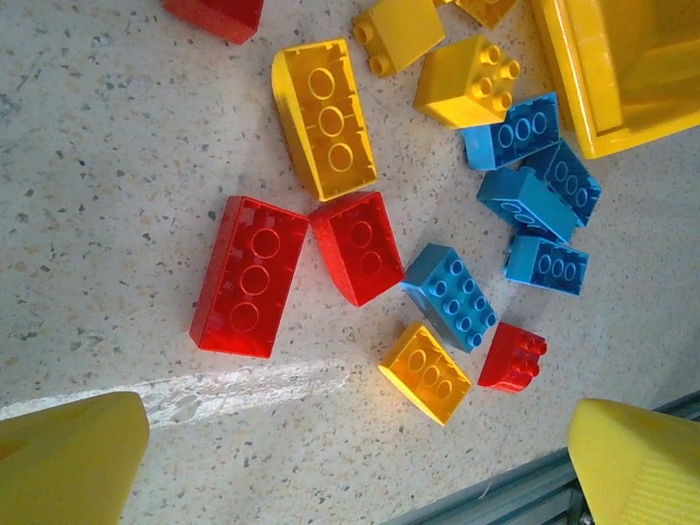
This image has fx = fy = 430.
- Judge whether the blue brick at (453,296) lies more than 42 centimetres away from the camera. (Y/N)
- N
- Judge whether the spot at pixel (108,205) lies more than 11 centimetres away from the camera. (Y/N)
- Y
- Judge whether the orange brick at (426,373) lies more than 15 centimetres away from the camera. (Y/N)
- Y
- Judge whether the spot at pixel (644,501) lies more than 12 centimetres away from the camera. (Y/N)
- N
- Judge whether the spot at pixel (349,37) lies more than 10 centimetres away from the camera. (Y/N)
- Y
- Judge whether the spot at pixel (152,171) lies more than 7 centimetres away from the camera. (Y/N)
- Y
